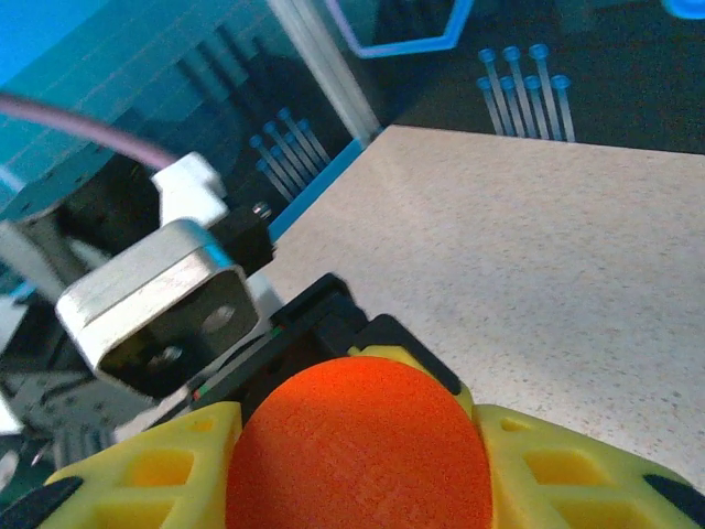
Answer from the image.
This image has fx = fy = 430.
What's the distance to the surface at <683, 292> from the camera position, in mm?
365 millimeters
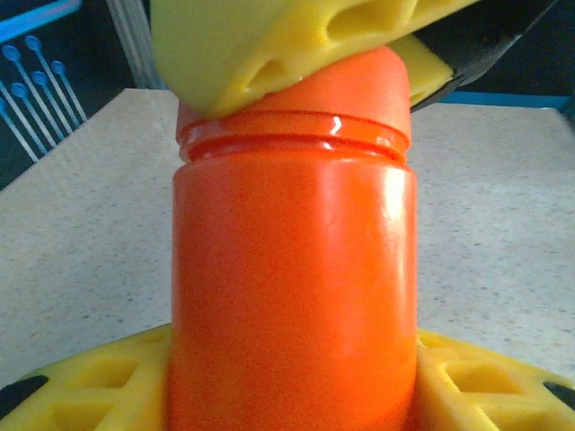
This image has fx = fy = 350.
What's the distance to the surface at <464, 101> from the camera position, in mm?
551 millimeters
